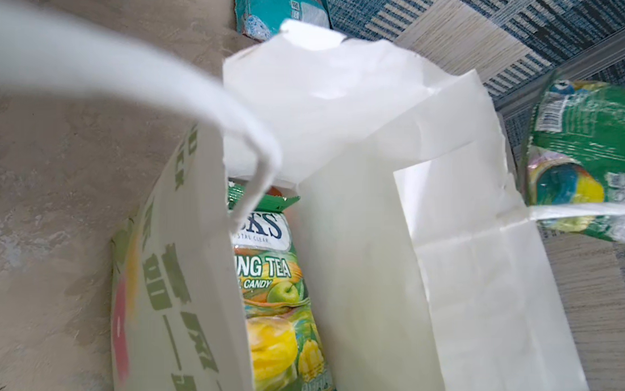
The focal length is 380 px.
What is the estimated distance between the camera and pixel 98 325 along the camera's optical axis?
0.28 meters

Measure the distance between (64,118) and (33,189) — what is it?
69 millimetres

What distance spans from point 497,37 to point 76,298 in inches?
30.55

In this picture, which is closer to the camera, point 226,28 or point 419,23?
point 226,28

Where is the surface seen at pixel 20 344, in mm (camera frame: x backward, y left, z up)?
(-244, 216, -102)

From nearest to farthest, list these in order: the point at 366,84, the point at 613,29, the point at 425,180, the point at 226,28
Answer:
the point at 366,84, the point at 425,180, the point at 226,28, the point at 613,29

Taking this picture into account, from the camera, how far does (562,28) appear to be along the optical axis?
0.77m

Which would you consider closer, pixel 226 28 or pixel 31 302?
pixel 31 302

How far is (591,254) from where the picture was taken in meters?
0.79

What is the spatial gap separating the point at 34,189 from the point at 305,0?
40.2cm

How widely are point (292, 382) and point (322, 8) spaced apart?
470 millimetres

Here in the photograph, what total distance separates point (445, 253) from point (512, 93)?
2.690 ft

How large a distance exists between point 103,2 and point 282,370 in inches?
15.03

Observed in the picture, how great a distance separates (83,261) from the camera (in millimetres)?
290

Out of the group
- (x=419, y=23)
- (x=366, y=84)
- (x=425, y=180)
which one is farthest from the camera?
(x=419, y=23)

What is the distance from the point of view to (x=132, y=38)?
39.0 centimetres

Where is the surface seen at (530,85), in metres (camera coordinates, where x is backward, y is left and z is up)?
(-0.902, -0.446, 0.210)

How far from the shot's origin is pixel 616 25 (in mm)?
789

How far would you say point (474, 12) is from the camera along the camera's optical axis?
2.287 ft

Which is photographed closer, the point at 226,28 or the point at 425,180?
the point at 425,180

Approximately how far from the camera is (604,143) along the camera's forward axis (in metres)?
0.29

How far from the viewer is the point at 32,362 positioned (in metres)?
0.24

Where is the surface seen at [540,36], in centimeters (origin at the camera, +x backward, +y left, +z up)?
(-77.5, -39.7, 26.0)
